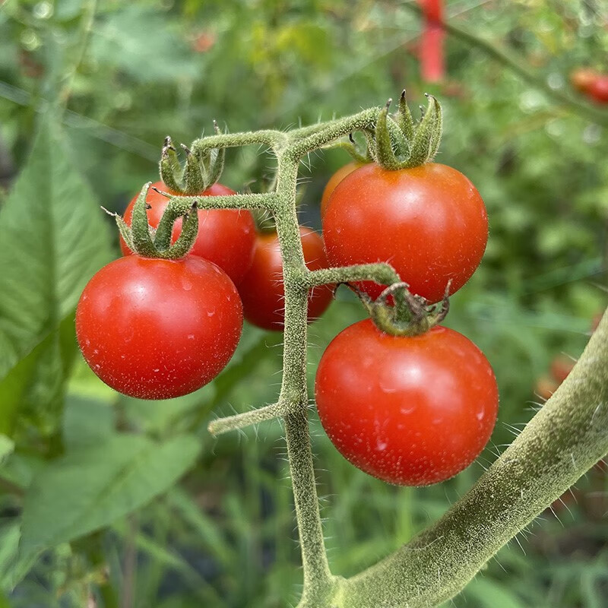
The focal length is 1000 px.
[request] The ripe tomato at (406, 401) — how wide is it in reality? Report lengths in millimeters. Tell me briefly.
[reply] The ripe tomato at (406, 401): about 29 mm.
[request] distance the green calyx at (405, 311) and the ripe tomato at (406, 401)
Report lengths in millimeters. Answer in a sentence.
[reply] I'd say 15 mm.
